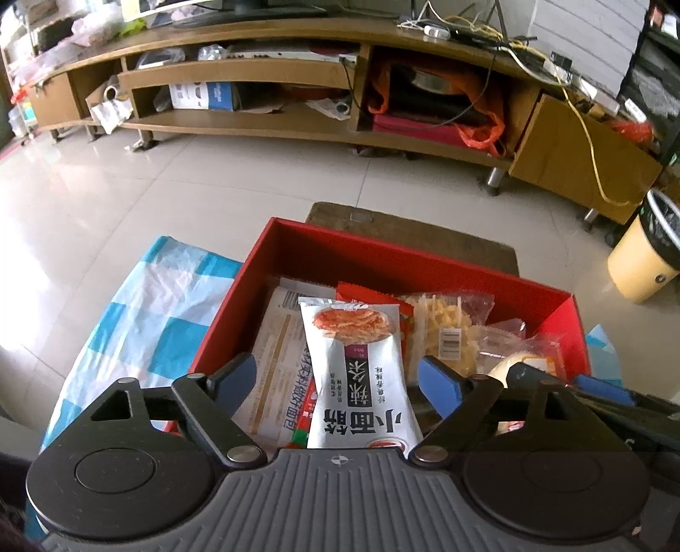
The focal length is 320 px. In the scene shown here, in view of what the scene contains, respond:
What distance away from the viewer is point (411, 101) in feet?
2.147

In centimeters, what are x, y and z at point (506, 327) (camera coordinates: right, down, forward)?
(15.3, 3.7, 26.2)

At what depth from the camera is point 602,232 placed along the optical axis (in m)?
0.806

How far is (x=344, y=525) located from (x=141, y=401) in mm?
65

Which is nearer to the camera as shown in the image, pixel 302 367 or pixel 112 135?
pixel 302 367

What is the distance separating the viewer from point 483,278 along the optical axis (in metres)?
0.247

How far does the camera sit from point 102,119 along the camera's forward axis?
0.742 m

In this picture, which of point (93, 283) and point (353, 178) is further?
point (353, 178)

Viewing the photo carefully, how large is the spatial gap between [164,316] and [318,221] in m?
0.207

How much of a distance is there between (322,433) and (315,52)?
71.3cm

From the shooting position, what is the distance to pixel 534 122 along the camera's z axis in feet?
1.788

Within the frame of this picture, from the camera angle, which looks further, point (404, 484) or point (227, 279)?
point (227, 279)

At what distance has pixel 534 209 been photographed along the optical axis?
0.814 metres

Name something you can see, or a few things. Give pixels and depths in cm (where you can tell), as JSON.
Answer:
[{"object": "red box", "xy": [382, 259], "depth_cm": 25.8}, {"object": "red packet", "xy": [365, 297]}, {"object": "dark wooden board", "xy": [425, 234], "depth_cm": 37.7}, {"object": "waffle packet", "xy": [446, 327], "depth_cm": 24.0}, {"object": "blue-and-white checked cloth", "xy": [140, 319], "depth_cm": 25.5}, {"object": "silver noodle-snack packet", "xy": [352, 361], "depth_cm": 18.1}]

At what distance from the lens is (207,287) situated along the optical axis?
0.941ft

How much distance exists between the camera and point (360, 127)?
717mm

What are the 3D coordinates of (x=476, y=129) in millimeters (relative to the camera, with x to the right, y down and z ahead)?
(336, -387, 660)

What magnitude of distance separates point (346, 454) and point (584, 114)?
811 mm
